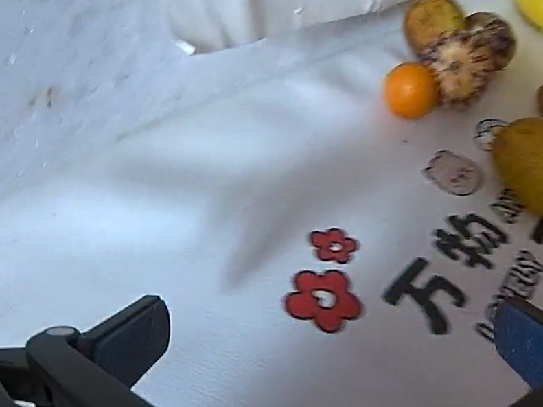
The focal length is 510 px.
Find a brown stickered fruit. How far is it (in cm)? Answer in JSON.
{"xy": [462, 62], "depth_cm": 31.3}
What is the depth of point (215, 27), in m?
0.228
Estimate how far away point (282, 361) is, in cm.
17.4
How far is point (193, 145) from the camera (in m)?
0.252
